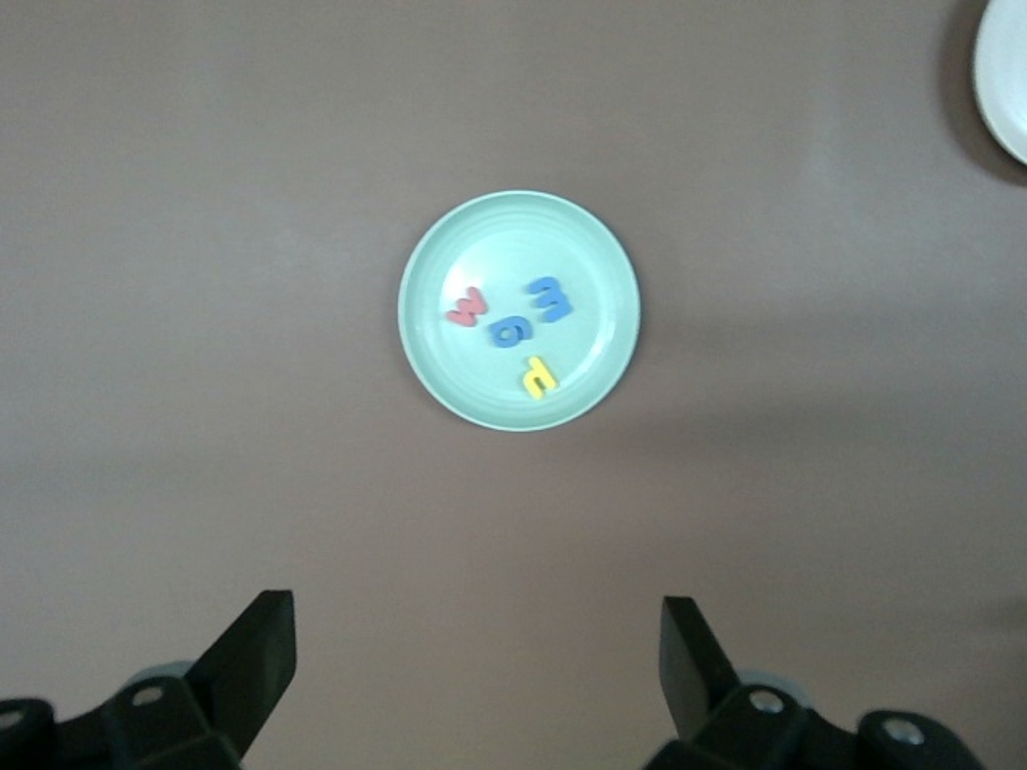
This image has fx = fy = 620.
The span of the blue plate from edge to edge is 200 millimeters.
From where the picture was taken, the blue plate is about 536 millimeters away.
